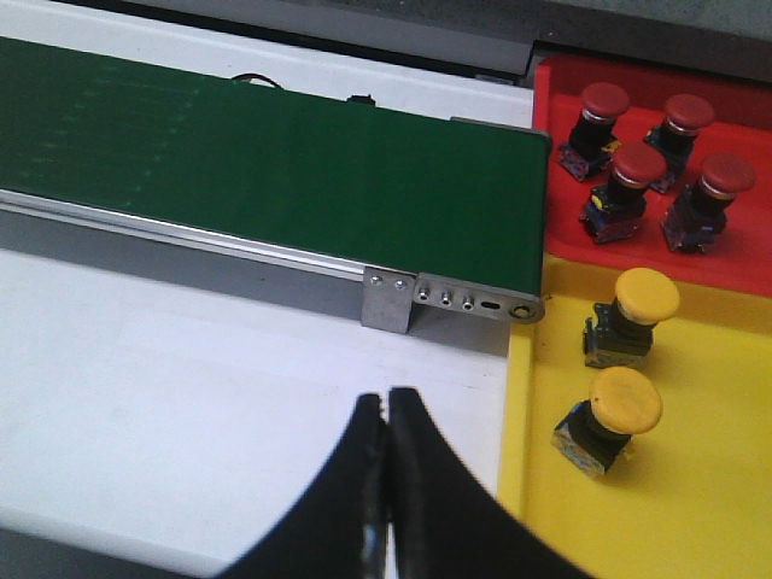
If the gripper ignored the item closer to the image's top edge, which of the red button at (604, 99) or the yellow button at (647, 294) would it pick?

the yellow button

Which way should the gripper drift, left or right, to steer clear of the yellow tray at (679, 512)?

left

